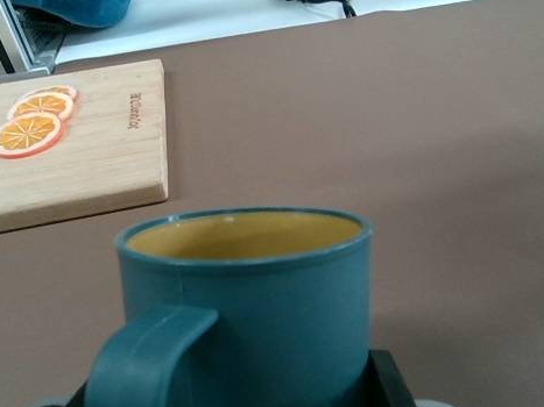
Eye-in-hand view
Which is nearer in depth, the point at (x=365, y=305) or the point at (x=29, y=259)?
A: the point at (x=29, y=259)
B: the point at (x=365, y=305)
B
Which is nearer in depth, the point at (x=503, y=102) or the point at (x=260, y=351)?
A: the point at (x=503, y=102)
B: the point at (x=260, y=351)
B
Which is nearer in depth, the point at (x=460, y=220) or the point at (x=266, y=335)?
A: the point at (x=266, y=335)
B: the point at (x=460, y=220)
A
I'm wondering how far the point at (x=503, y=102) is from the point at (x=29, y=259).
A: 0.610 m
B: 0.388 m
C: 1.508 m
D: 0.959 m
B
